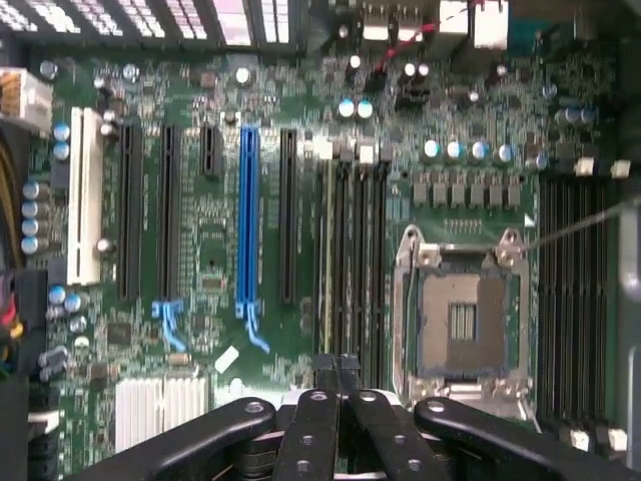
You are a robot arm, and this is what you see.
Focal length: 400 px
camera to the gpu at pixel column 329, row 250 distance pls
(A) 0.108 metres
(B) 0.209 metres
(B) 0.209 metres
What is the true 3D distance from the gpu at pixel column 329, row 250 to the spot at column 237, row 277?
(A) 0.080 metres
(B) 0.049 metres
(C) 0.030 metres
(B) 0.049 metres
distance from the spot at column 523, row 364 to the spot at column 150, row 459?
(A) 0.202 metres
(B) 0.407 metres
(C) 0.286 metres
(A) 0.202 metres
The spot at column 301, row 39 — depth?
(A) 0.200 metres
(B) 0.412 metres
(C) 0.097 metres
(A) 0.200 metres
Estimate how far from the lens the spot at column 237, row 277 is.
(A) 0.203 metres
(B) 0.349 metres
(A) 0.203 metres
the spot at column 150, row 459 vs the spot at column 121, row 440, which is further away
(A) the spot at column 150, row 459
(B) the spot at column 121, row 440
(B) the spot at column 121, row 440
